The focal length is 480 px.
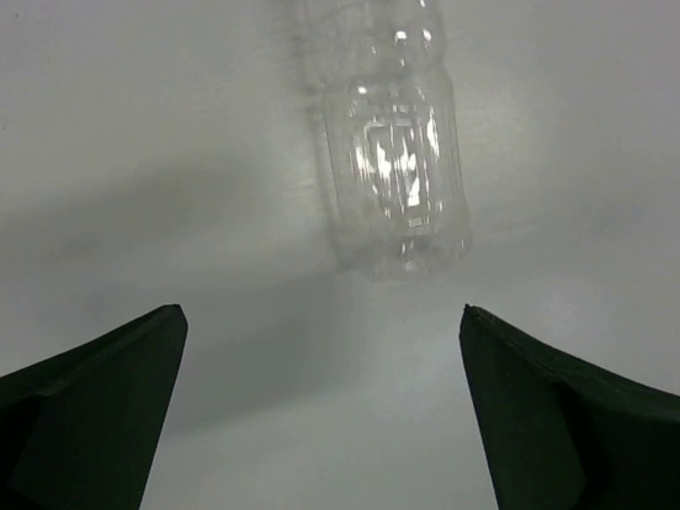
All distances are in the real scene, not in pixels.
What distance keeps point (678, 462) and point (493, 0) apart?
26.7 centimetres

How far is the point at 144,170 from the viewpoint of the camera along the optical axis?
0.812 ft

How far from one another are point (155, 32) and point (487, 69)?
6.92 inches

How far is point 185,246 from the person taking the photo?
0.256 metres

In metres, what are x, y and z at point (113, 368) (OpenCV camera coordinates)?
(-0.049, 0.025, 0.104)

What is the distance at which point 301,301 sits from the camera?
0.269m

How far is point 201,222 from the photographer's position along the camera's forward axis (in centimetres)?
25.5

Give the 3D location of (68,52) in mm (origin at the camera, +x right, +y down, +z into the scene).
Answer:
(-134, -100, 235)

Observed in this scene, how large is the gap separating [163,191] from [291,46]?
0.330 feet

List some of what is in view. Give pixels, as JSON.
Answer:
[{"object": "clear bottle", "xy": [391, 169]}]

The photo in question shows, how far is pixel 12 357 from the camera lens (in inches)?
9.85

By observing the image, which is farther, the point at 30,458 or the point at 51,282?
the point at 51,282

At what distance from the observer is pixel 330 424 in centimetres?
28.1

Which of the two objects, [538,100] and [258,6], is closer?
[258,6]

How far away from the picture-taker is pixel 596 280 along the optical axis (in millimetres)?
293

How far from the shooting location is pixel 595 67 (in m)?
0.275

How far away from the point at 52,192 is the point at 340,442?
208 mm

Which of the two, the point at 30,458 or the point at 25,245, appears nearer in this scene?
the point at 30,458
